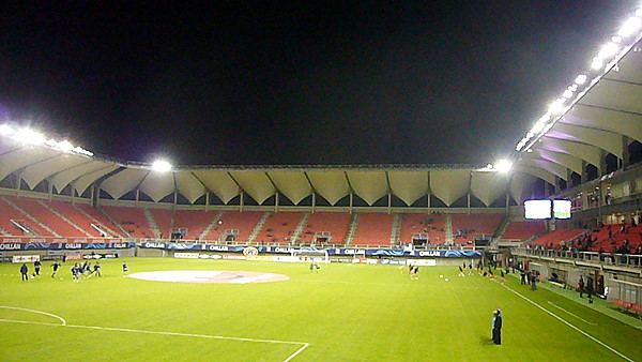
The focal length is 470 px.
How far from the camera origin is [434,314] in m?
23.3

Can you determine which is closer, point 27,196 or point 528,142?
point 528,142

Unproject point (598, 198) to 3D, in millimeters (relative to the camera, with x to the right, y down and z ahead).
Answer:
(26342, 1675, 44562)

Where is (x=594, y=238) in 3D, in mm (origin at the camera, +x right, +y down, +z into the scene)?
(23135, 4844, 39750)

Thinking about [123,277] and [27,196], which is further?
[27,196]

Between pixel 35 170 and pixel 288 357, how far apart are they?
62192mm

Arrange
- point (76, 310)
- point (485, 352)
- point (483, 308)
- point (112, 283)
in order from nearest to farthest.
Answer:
point (485, 352) → point (76, 310) → point (483, 308) → point (112, 283)

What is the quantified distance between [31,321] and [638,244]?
33.8m

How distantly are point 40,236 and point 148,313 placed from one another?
45086mm

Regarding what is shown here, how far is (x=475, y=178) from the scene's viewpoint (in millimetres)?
71562

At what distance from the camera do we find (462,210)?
7731 cm

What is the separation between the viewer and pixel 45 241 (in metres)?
55.8

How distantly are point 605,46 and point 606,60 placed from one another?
3.75ft

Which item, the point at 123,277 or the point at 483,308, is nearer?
the point at 483,308

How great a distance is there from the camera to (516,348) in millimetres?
16266

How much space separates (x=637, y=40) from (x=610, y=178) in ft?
73.5

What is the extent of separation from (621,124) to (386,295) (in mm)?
20599

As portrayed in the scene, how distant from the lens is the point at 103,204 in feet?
259

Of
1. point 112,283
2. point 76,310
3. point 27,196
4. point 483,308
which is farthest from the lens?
point 27,196

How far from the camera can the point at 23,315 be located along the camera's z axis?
19906 millimetres

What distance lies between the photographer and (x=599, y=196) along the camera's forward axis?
4412 cm

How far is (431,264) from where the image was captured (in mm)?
65250

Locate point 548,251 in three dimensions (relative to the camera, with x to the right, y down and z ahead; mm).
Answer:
(20301, 6257, 41938)
